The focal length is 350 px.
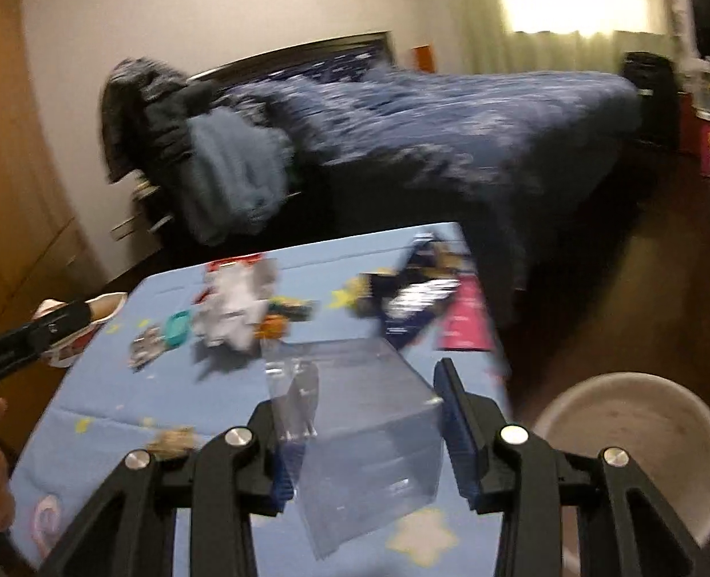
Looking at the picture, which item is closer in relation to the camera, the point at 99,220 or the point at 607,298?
the point at 607,298

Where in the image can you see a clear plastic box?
[371, 444]

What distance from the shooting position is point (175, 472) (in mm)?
66

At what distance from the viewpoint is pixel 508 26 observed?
2.292 metres

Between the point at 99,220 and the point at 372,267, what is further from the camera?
the point at 99,220

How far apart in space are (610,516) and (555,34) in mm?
3357

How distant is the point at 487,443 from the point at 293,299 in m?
0.334

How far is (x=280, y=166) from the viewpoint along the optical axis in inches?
36.56

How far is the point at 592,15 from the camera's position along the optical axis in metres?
1.659

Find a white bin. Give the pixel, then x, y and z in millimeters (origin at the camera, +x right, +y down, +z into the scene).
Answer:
(638, 438), at (340, 188, 295)

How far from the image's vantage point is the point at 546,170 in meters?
0.681

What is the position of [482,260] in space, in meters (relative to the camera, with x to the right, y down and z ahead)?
(0.258, -0.057, 0.683)

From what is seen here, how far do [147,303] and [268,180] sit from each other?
506 mm

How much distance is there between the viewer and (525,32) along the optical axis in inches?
87.29

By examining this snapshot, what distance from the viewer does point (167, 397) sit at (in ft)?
1.047

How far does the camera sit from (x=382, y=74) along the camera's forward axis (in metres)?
2.170

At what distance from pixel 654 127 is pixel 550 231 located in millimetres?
2033

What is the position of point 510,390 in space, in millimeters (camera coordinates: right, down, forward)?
(372, 250, 767)

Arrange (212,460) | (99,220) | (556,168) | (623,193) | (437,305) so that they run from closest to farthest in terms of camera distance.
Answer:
(212,460) → (437,305) → (556,168) → (623,193) → (99,220)
